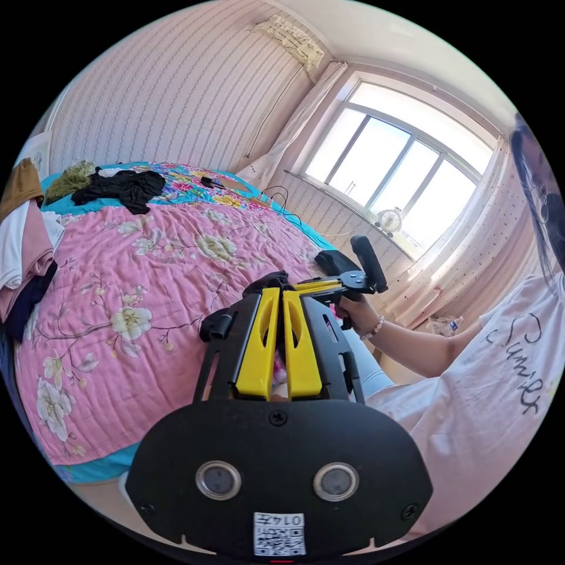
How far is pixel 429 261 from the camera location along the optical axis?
129.8cm

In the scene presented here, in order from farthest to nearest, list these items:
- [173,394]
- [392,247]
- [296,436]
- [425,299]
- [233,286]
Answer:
[392,247] → [425,299] → [233,286] → [173,394] → [296,436]

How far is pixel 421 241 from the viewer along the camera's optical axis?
1492mm

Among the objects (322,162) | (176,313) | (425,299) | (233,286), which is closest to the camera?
(176,313)

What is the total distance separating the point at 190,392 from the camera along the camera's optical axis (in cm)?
27.4

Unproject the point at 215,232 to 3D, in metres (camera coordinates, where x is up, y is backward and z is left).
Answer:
(0.264, -0.717, 0.331)

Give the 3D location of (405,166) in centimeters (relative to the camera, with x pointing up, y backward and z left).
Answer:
(149.1, -134.8, -147.5)

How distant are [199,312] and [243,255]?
35.8cm

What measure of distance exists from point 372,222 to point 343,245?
46.8cm

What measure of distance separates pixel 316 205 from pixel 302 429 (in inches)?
91.84

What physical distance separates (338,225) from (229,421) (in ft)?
7.178

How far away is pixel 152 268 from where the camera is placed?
422 millimetres

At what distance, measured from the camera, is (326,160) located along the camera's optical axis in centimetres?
194.4

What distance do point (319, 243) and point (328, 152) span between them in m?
1.750

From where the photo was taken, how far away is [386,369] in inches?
58.60

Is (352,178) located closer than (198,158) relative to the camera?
No

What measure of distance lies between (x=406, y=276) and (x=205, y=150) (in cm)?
282.0

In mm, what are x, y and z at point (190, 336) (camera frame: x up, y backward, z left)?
(-116, -351, 229)

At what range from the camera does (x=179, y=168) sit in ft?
4.121

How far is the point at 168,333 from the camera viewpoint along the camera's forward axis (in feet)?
1.064

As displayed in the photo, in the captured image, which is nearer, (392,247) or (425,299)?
(425,299)

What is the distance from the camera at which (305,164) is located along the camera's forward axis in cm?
210.1
